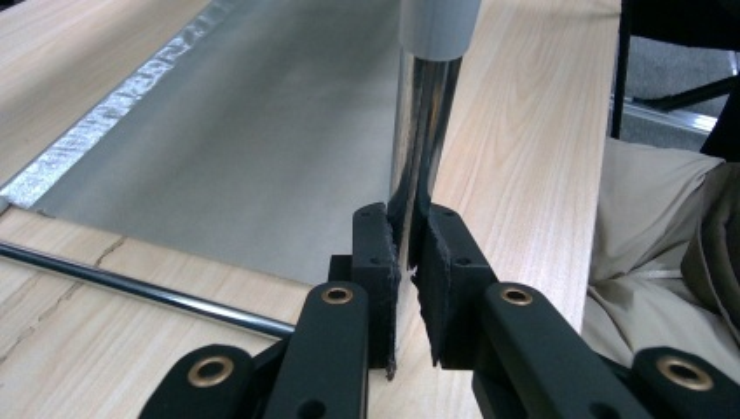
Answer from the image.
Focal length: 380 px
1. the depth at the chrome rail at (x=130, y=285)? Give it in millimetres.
217 mm
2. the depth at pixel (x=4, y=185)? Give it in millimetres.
260 mm
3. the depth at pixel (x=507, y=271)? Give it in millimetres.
227 mm
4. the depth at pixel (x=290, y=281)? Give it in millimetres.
221 mm
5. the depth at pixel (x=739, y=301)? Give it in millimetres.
263 mm
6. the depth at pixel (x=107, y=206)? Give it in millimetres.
251 mm
